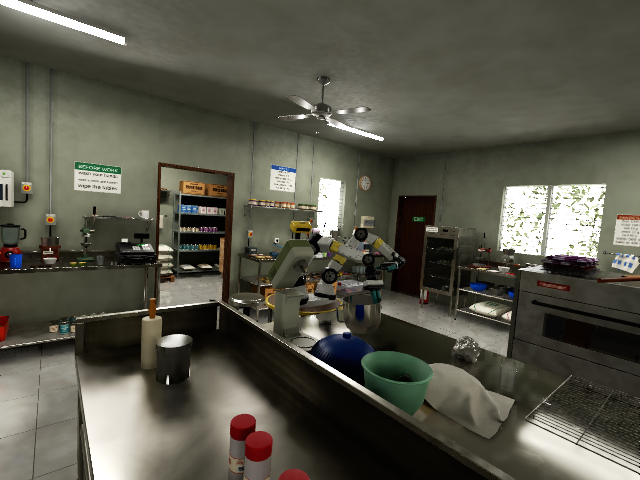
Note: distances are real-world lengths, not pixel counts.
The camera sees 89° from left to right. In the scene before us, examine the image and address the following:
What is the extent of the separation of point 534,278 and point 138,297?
14.207ft

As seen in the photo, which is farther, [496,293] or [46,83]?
[496,293]

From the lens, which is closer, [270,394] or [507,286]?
[270,394]

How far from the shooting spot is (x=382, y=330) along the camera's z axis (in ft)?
6.241

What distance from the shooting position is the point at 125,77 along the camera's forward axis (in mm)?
3542

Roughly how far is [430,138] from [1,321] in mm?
5874

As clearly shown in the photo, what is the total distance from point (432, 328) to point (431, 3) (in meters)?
4.034

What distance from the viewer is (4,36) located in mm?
2804

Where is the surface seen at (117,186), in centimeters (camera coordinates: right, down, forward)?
(-243.2, -64.2, 391.7)

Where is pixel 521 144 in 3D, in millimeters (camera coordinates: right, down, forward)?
(3207, -1520, 5191)

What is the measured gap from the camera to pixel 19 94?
3.307 meters

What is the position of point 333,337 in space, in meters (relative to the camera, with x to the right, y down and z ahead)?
(0.056, 0.407, 1.361)

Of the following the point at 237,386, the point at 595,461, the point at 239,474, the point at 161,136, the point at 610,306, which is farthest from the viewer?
the point at 161,136

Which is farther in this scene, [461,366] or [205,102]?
[205,102]

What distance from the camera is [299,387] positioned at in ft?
3.992

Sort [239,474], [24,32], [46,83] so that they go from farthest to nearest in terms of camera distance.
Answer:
[46,83]
[24,32]
[239,474]

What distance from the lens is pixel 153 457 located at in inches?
33.80

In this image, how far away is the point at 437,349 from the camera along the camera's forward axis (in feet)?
5.486

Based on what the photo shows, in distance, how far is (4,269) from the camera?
2.879 meters

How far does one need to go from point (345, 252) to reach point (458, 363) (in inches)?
31.28

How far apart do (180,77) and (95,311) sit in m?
2.882

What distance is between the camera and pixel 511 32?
2254 millimetres

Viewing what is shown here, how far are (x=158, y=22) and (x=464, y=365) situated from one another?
3.028 meters
